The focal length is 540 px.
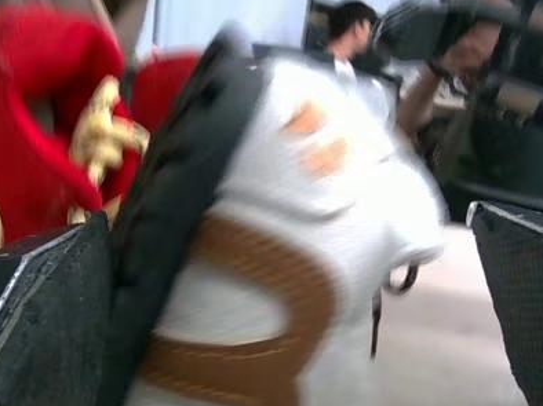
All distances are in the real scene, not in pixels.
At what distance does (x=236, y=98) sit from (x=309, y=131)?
15 millimetres

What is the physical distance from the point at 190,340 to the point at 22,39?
0.382ft

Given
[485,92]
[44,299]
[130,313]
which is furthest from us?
[485,92]

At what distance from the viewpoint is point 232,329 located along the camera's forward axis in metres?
0.10

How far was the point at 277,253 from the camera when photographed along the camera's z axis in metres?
0.10

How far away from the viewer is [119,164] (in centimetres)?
18.0

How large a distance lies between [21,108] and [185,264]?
9.3cm

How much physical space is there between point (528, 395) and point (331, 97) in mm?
63

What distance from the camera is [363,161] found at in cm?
10.8

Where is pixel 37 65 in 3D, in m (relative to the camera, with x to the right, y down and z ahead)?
(-0.070, -0.042, 0.159)

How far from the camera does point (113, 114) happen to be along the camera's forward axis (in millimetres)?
185

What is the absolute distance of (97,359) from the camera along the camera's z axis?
0.267 feet

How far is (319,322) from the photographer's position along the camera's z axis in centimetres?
9.8

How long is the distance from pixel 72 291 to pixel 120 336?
0.02 m

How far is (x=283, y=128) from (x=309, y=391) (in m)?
0.05

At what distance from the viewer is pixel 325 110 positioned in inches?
4.23

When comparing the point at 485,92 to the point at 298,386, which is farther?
the point at 485,92

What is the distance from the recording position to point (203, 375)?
0.313 feet

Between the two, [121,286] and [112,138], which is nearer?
[121,286]

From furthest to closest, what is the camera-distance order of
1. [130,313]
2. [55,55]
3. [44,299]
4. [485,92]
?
[485,92] > [55,55] > [130,313] > [44,299]

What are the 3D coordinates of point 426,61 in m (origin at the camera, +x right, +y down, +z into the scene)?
(0.075, -0.070, 0.269)

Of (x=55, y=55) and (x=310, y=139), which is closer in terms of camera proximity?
(x=310, y=139)

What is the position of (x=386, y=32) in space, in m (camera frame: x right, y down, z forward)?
(0.050, -0.074, 0.237)
